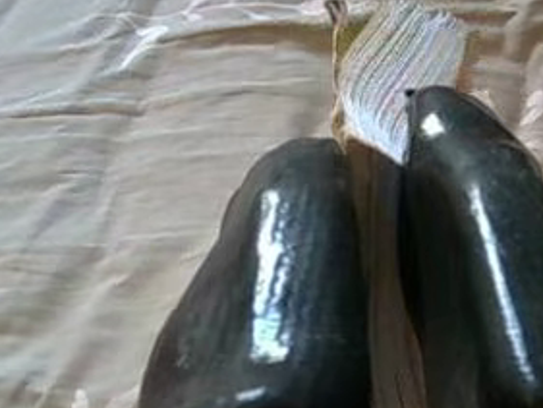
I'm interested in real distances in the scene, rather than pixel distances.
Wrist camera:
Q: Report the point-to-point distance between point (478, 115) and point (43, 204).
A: roughly 19.1 inches
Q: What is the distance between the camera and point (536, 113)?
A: roughly 20.0 inches
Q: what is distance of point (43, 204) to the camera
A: roughly 21.0 inches
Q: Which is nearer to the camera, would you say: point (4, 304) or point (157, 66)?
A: point (4, 304)
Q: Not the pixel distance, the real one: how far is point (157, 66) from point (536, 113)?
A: roughly 11.4 inches
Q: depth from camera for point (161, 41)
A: roughly 24.7 inches
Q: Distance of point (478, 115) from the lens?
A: roughly 3.3 inches
